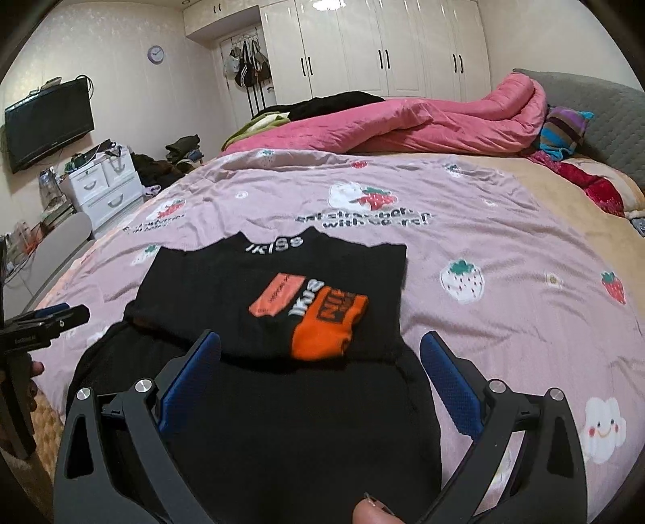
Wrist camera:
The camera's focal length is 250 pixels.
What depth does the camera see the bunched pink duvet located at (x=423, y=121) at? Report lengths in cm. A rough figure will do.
82 cm
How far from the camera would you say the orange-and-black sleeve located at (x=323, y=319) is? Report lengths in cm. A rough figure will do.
24 cm
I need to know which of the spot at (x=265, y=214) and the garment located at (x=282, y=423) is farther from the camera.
the spot at (x=265, y=214)
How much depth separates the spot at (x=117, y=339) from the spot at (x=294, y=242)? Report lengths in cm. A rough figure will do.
14 cm
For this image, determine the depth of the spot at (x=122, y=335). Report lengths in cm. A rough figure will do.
24 cm
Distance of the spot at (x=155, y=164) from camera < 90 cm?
no
